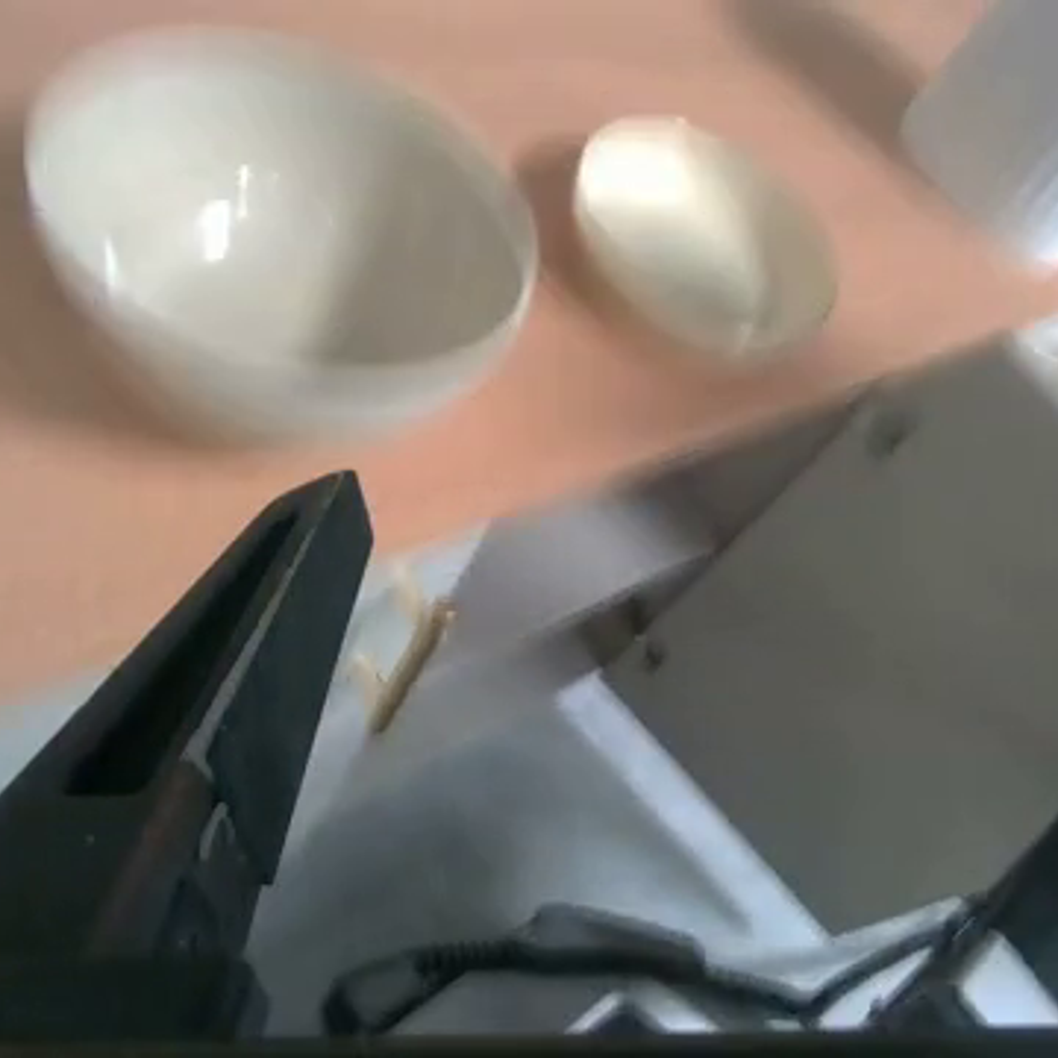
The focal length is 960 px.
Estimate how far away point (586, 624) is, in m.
1.034
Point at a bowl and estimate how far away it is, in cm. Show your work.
Position in the image: (700, 236)
Opposite edges: (583, 152), (818, 328)
Span in the image = sqrt((818 - 583)**2 + (328 - 152)**2) = 294 px
Physical span ~ 13.3 cm
Distance = focal length * physical span / span in the image = 960 * 13.3 / 294 = 43.4 cm
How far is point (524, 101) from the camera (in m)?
0.459
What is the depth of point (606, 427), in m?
0.357
